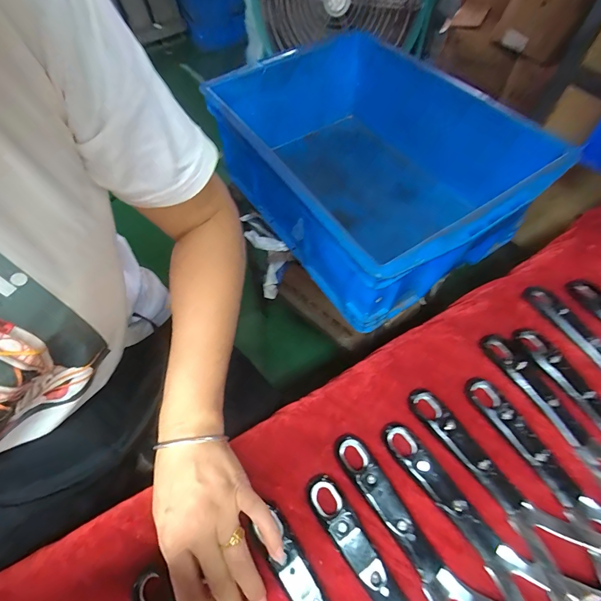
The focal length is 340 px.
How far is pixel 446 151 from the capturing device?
2.058 feet

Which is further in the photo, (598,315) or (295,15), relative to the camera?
(295,15)

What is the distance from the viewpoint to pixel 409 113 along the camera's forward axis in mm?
658

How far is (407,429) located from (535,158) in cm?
44.4

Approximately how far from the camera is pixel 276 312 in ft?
3.606

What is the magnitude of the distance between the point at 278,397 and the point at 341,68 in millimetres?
661

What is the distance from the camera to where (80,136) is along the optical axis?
0.212 meters

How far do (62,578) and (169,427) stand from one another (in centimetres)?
15.3

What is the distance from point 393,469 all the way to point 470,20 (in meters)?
2.429

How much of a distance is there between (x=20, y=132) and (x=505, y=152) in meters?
0.611

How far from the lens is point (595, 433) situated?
12.97 inches

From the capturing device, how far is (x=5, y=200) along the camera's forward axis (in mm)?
182

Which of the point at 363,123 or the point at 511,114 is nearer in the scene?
the point at 511,114

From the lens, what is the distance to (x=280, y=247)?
1.997 ft

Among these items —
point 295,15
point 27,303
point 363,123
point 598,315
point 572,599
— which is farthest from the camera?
point 295,15

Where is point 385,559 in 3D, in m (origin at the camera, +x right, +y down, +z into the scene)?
(0.071, 0.217, 0.285)

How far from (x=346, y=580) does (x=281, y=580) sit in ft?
0.175

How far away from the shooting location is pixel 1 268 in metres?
0.188

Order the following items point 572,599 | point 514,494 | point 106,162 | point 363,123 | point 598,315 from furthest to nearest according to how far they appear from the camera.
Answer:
point 363,123 → point 598,315 → point 514,494 → point 572,599 → point 106,162

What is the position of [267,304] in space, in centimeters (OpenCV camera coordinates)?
(-10.6, 1.1, 109.9)

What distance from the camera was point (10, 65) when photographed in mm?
165

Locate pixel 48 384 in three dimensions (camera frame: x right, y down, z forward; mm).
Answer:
(-196, 66, 264)

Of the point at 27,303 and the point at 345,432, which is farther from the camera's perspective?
the point at 345,432
